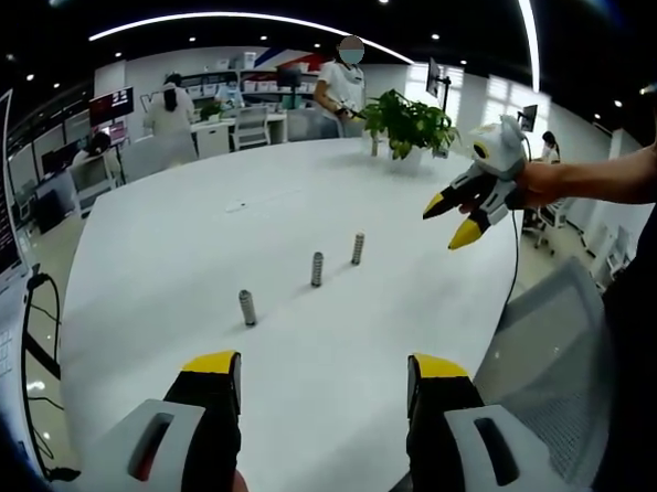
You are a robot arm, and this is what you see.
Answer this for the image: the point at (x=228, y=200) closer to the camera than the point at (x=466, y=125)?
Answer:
yes
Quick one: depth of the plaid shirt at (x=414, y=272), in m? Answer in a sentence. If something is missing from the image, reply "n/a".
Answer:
n/a
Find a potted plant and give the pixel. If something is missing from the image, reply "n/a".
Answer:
(x=409, y=125)
